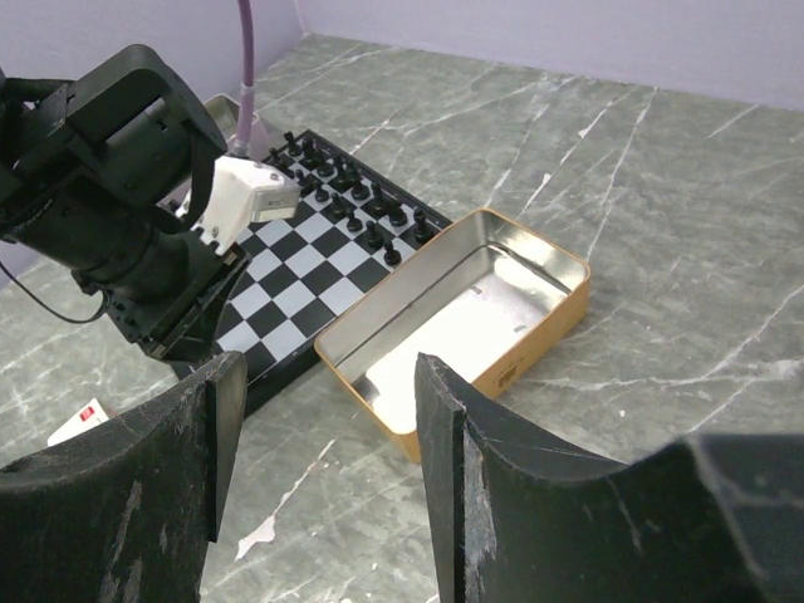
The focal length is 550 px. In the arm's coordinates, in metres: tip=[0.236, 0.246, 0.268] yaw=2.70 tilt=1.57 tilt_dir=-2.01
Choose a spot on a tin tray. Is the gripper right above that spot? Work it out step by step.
Tin tray: at (481, 300)
Spot straight below the gripper: (452, 586)
Offset right in the picture ≈ 0.049 m
Offset up in the picture ≈ 0.216 m
Picture right, in the arm's axes = (cos(yaw), sin(yaw)) = (cos(2.70), sin(2.70)) = (-0.904, 0.427)
Picture up, in the arm's axes = (-sin(yaw), cos(yaw)) = (-0.427, -0.904)
Move = offset right × picture right + offset up × picture up = 0.049 × (-0.904, 0.427) + 0.216 × (-0.427, -0.904) = (-0.137, -0.174) m
Goal = tip + move = (0.236, 0.246) + (-0.137, -0.174) = (0.099, 0.072) m
Distance to move = √((-0.137)² + (-0.174)²) = 0.221 m
Lined up (within 0.02 m)? 0.221 ≥ 0.02, so no
